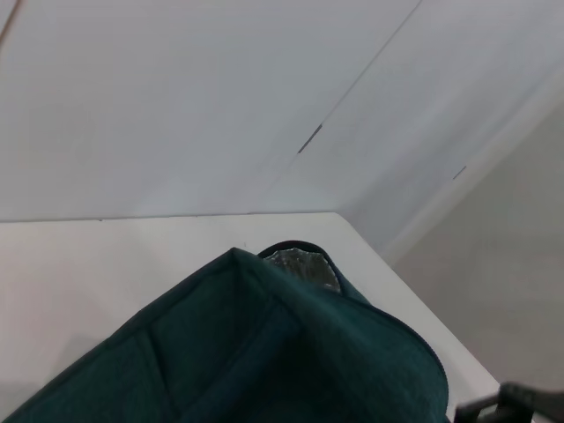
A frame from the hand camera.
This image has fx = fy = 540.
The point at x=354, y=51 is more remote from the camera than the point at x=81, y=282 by 12.1 cm.
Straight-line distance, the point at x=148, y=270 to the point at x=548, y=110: 130.3 cm.
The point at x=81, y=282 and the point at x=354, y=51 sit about 33.4 cm from each other.
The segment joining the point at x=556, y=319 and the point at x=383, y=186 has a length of 84.2 cm.
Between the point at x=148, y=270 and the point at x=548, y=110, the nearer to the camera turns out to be the point at x=148, y=270.
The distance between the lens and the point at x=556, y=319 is 147.6 cm.
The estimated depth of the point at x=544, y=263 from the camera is 148.7 cm.
